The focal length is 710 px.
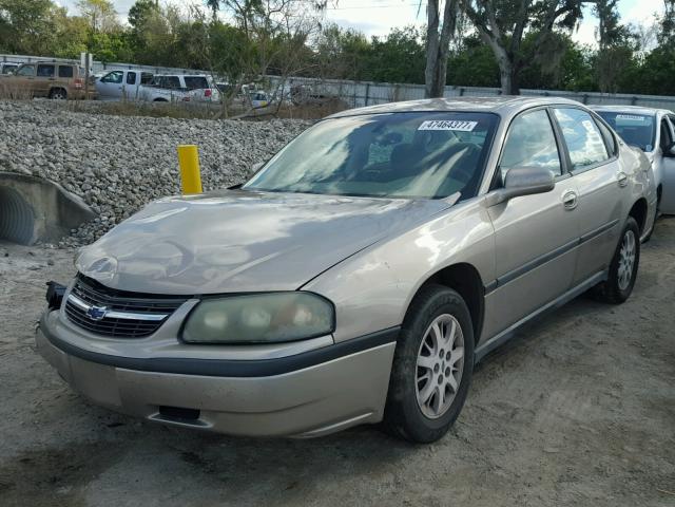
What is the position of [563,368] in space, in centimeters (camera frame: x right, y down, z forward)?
(139, 70, 435)

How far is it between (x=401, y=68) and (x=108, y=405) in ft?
153

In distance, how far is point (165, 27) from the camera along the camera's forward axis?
4306 centimetres

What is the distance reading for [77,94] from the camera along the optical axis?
26.6 m

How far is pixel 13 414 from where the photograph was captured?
3652mm

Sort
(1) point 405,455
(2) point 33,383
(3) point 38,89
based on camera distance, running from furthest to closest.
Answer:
(3) point 38,89
(2) point 33,383
(1) point 405,455

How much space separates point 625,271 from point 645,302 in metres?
0.38

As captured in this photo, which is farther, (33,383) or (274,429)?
(33,383)

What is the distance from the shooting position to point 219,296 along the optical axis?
2725mm

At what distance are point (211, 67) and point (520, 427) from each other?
61.0ft

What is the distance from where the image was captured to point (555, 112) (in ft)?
15.6

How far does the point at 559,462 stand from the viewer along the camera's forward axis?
10.5 feet

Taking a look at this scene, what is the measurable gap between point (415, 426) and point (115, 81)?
28595mm

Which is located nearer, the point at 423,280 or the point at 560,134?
the point at 423,280

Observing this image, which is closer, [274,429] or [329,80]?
[274,429]

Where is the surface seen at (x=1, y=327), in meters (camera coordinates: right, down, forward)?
(-2.35, 0.52, 4.94)

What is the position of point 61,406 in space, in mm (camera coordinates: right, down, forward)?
(-1466, 810, 3752)

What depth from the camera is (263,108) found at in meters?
19.9

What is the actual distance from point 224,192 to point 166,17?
127ft

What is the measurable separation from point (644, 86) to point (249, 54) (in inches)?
1059

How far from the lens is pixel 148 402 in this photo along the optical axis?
8.98ft

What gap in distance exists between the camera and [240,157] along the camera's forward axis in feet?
37.3

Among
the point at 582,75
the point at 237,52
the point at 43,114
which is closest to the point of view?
the point at 43,114
